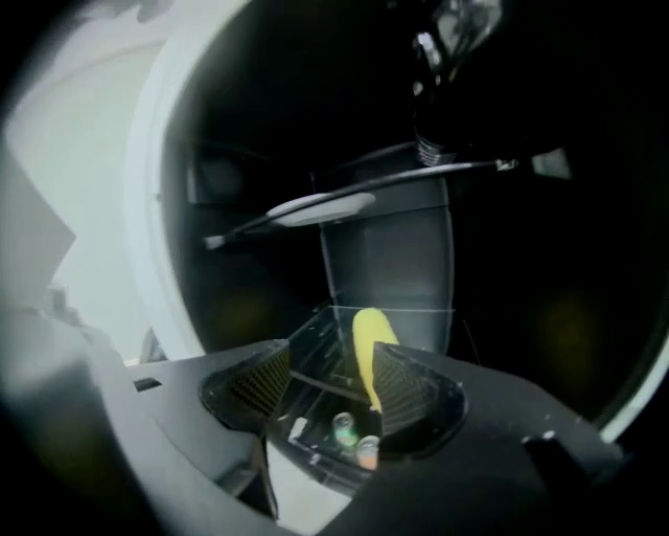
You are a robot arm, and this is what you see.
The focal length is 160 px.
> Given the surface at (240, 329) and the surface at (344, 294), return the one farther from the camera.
surface at (344, 294)
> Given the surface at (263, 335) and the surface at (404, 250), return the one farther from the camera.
surface at (404, 250)
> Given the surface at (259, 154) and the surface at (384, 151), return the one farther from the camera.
surface at (384, 151)
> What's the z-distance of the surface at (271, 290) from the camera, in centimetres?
26.2
